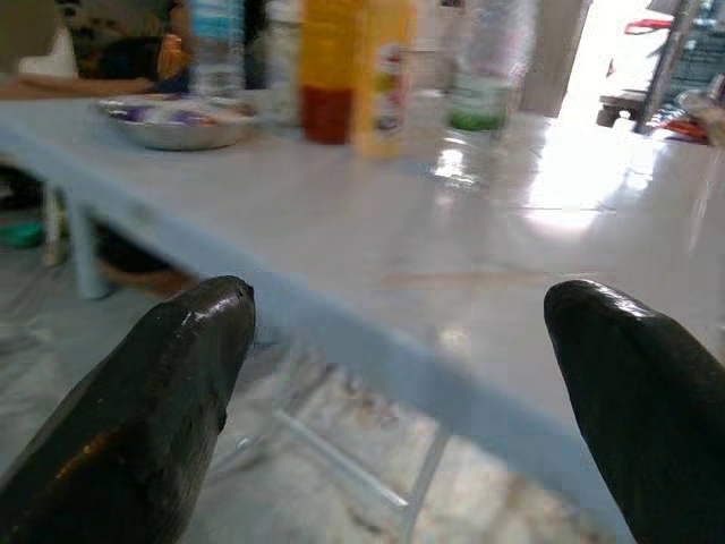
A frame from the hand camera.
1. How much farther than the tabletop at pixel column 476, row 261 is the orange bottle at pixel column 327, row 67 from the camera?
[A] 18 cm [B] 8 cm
[A] 18 cm
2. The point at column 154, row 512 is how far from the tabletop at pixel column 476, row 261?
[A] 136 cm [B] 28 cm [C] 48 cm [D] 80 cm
[B] 28 cm
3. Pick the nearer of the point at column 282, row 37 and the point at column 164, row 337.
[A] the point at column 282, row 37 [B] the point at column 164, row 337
[B] the point at column 164, row 337
